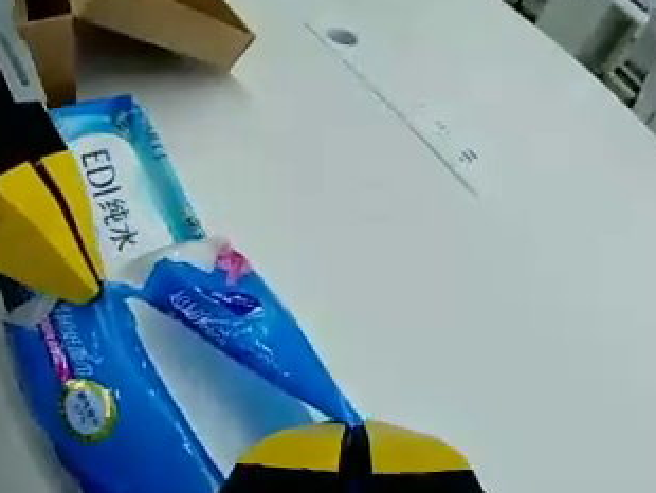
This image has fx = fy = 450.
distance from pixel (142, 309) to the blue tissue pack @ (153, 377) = 2.1 centimetres
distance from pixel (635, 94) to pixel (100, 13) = 301.1 centimetres
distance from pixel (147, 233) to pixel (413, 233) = 19.5 centimetres
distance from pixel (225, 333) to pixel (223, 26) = 27.7 centimetres
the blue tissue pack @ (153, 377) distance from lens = 12.5 centimetres
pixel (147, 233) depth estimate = 22.7 centimetres
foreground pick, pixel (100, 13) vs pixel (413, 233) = Pixel (100, 13)
